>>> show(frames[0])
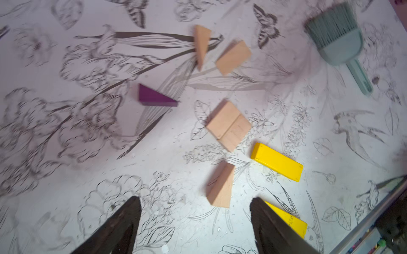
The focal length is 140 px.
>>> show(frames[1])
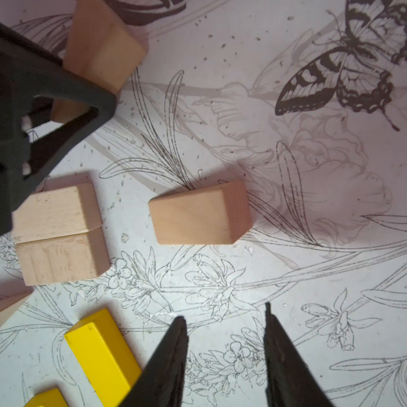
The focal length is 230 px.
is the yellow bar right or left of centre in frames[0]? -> Right.
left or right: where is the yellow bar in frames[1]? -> Left.
